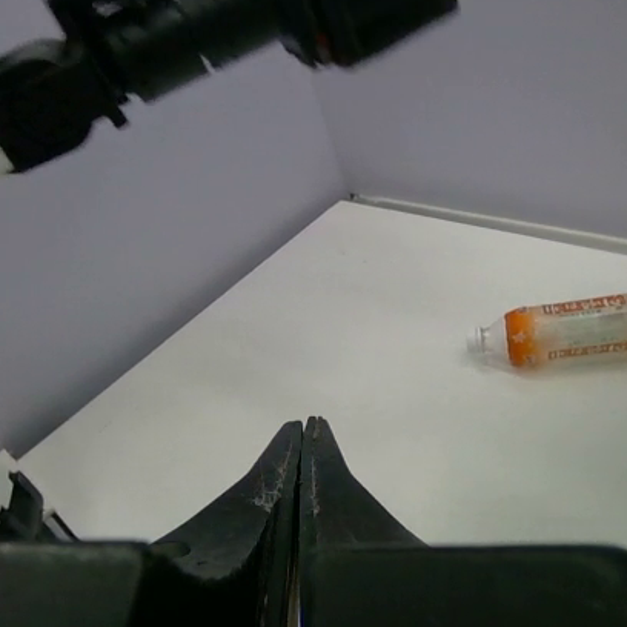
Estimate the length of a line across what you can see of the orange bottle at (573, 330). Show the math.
True size ~ 7.5 cm
Opposite edges: (569, 301), (579, 367)
Size in the image = sqrt((579 - 569)**2 + (367 - 301)**2) = 67 px
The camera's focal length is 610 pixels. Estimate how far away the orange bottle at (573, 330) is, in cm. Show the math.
Depth = focal length * true size / size in the image = 610 * 7.5 / 67 = 68.3 cm
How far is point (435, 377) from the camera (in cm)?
71.7
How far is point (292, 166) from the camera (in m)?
1.049
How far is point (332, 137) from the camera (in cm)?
109.3
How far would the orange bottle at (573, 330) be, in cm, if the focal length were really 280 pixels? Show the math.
Depth = focal length * true size / size in the image = 280 * 7.5 / 67 = 31.3 cm
